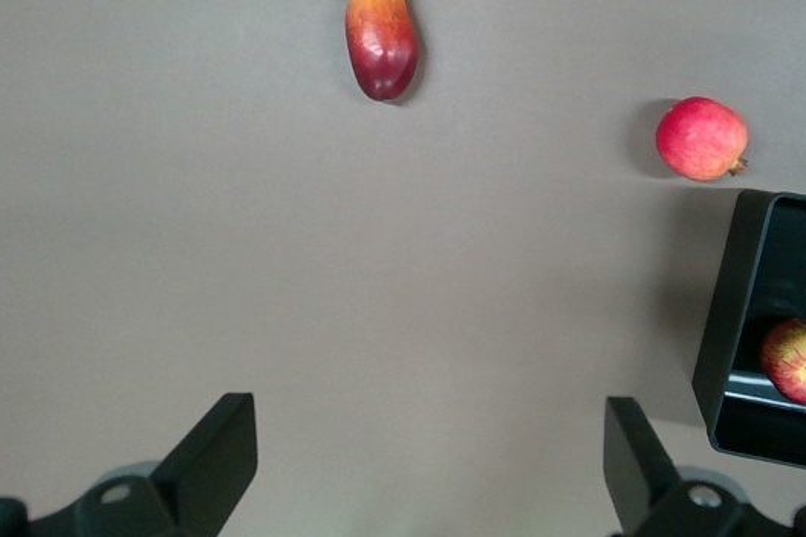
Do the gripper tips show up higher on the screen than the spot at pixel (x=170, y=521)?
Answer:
Yes.
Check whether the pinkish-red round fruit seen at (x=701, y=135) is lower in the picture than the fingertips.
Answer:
No.
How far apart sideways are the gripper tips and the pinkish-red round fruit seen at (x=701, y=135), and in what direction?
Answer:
For the pinkish-red round fruit seen at (x=701, y=135): 8.5 in to the right.
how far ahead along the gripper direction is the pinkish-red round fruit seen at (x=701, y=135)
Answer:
14.5 in ahead.
